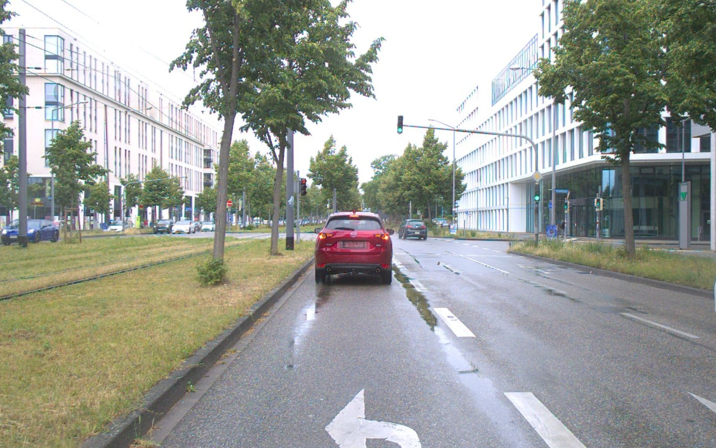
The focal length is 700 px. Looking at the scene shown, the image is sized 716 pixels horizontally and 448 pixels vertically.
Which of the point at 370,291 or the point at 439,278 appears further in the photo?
the point at 439,278

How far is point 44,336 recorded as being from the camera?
8289 millimetres

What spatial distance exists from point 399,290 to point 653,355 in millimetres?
7896

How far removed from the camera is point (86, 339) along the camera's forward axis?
7.92 metres

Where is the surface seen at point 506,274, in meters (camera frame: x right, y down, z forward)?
(4.25, 1.37, 19.93)

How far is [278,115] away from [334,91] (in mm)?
1977

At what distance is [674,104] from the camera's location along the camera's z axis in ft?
71.7

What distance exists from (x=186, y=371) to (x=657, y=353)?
535 centimetres

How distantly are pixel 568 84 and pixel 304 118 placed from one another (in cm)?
978

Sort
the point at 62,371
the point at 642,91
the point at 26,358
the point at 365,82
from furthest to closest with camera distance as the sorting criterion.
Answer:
the point at 365,82 → the point at 642,91 → the point at 26,358 → the point at 62,371

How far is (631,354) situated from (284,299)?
6909 millimetres

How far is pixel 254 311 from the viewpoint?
33.7 feet

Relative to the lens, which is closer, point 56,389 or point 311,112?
point 56,389

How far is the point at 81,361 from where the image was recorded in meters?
6.69

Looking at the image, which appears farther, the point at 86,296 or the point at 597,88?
the point at 597,88

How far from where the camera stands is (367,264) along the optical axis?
51.8 feet

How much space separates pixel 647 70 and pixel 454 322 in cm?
1547

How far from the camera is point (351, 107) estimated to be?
77.1ft

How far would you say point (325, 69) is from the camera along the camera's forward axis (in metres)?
23.0

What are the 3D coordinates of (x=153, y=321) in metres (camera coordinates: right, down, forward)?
(-2.60, 1.18, 8.95)

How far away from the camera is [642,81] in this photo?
74.6 feet

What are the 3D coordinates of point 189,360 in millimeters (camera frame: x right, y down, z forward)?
(-1635, 1264, 6830)

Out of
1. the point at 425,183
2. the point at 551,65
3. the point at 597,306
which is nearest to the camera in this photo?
the point at 597,306
